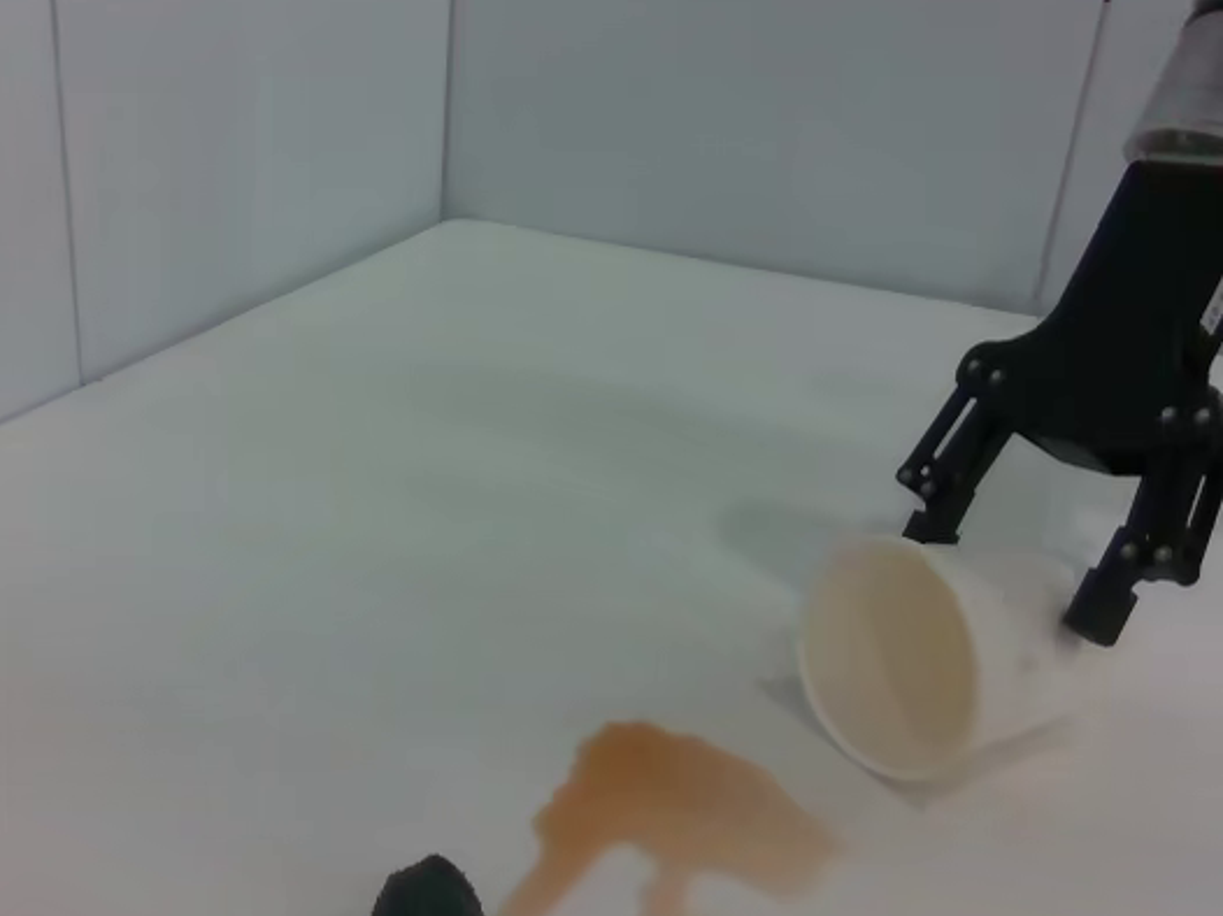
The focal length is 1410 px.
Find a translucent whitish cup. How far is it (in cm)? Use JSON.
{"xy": [935, 654], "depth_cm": 42.5}
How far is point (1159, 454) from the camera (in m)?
0.406
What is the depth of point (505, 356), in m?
0.743
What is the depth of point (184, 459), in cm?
60.6
